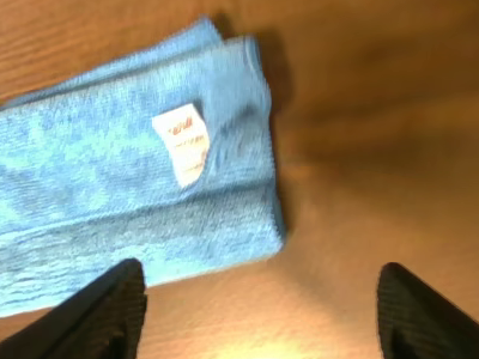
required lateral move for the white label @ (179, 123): left
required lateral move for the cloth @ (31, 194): left
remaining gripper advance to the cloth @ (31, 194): 10.1cm
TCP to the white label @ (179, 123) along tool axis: 10.1cm
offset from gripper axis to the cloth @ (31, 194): 11.9cm to the left, 3.3cm down
